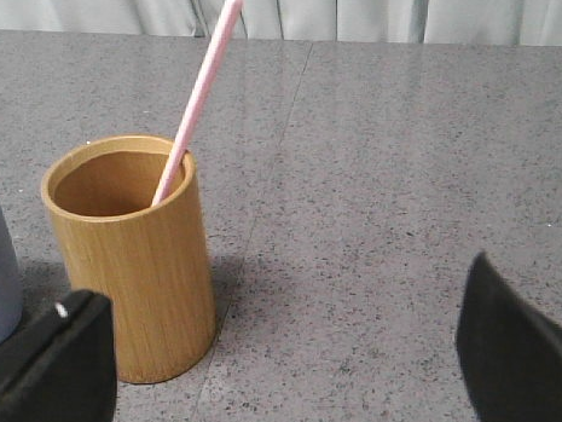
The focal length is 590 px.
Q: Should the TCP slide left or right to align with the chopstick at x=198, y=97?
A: Left
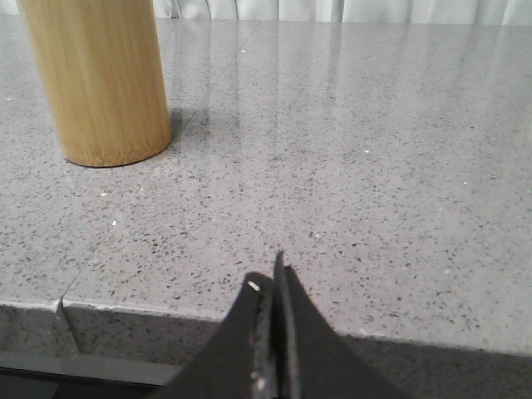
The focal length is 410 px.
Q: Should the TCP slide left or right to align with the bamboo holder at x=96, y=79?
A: Left
